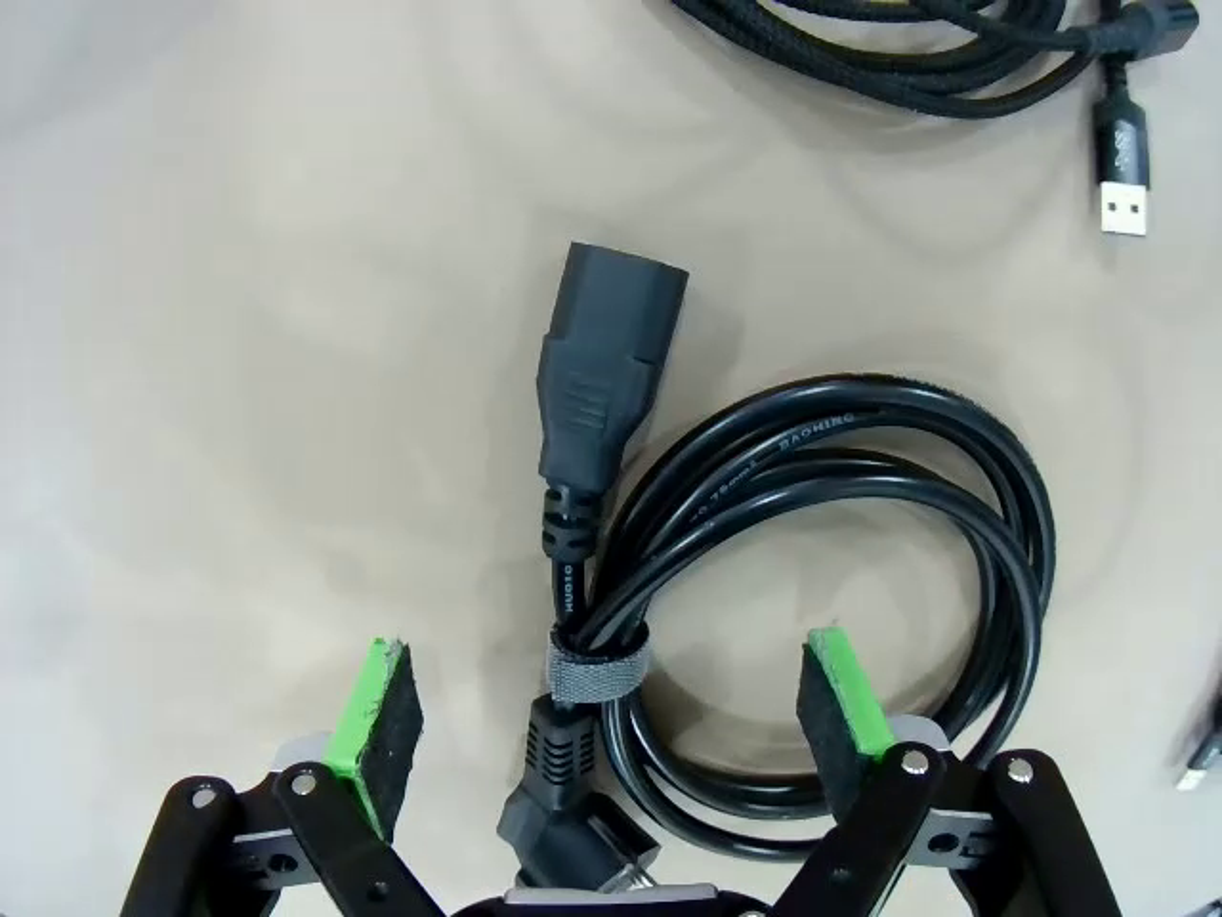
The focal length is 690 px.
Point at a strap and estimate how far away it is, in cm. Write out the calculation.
Pixel: (596, 673)
Edge pixels: (547, 667), (648, 667)
Span in pixels = 648 - 547 = 101 px
Physical span: about 2.2 cm
Depth = focal length * physical span / span in pixels = 690 * 2.2 / 101 = 15.0 cm
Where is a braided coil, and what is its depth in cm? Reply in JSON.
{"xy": [858, 58], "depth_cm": 11.6}
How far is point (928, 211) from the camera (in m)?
0.131
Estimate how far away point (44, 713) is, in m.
0.167
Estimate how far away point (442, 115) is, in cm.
12.1
